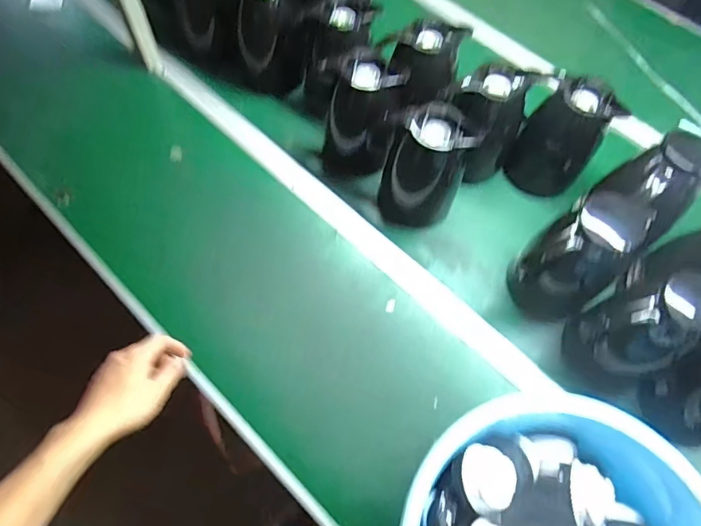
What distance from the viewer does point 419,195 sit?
0.802 meters

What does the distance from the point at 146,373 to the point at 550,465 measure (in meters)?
0.505

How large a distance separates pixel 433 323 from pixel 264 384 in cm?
28.0

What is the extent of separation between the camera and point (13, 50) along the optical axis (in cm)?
102.1

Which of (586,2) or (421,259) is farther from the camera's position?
(586,2)

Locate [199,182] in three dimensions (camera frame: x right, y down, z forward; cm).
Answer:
(-28.1, -15.0, 89.5)

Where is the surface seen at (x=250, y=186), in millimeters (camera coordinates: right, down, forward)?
(-185, -140, 892)

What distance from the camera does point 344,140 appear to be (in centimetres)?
86.4

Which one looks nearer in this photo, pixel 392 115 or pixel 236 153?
pixel 392 115

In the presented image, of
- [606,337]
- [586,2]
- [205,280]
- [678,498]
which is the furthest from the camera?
[586,2]

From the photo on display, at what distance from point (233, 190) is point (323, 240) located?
7.74 inches

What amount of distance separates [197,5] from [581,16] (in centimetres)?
83.5

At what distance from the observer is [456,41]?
815mm

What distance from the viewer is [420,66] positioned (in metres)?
0.832

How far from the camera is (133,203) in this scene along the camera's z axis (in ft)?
2.838

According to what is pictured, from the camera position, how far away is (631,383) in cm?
75.7

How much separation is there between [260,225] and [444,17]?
0.640 meters

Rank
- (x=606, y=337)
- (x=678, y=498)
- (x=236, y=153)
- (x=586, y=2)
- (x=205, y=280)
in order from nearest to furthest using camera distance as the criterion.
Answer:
(x=678, y=498) < (x=606, y=337) < (x=205, y=280) < (x=236, y=153) < (x=586, y=2)

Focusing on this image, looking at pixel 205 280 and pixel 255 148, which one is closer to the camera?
pixel 205 280

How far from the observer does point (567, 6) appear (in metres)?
1.127

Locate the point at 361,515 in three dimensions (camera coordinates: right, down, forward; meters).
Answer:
(0.014, 0.345, 0.672)

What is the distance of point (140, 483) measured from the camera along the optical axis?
171.6cm

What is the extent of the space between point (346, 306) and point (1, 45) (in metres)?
0.959
